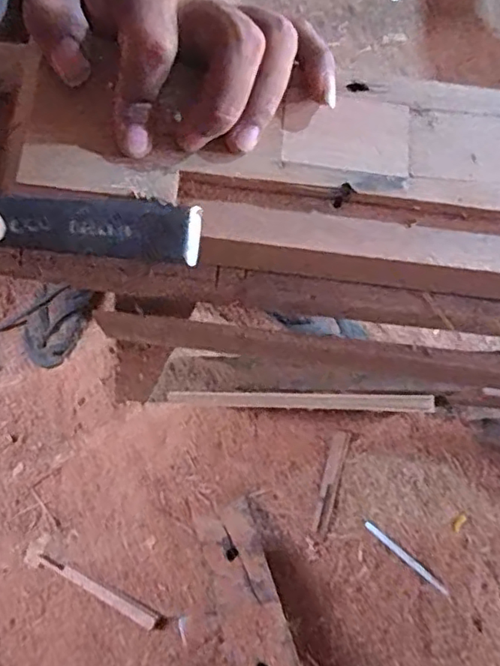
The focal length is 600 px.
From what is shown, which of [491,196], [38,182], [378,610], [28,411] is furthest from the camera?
[28,411]

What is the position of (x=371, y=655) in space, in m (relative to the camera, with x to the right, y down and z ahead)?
(0.141, 0.381, 0.754)

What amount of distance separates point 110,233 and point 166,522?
0.663 metres

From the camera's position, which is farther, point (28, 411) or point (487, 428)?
point (28, 411)

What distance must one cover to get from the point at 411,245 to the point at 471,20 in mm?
1557

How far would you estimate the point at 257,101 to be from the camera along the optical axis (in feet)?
0.839

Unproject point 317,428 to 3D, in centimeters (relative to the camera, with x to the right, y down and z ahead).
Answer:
(8.7, 12.3, 80.5)

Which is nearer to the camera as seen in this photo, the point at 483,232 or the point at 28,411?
the point at 483,232

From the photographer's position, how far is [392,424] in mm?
809

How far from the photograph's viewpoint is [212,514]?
81.2 centimetres

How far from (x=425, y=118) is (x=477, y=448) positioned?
619mm

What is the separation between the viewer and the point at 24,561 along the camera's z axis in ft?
2.972

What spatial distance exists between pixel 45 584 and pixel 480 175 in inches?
33.19

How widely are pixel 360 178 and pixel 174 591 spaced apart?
0.693 m

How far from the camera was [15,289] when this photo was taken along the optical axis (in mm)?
1117

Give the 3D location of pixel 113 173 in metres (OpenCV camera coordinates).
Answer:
(-0.061, -0.071, 0.258)

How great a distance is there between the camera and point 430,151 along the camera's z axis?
28.7cm

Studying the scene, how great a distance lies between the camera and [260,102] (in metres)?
0.256

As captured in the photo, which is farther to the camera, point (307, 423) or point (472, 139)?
point (307, 423)

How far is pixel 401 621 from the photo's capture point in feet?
2.513

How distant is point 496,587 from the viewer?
771 millimetres

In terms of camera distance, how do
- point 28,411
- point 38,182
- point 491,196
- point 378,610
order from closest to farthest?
point 38,182, point 491,196, point 378,610, point 28,411

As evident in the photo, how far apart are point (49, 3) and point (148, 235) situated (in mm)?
107
